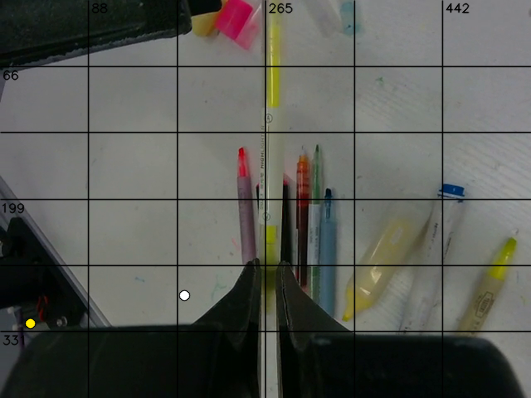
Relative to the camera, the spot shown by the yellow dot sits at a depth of 0.47 m.
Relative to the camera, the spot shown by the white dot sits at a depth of 0.33 m.
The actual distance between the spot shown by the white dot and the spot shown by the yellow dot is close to 0.31 m.
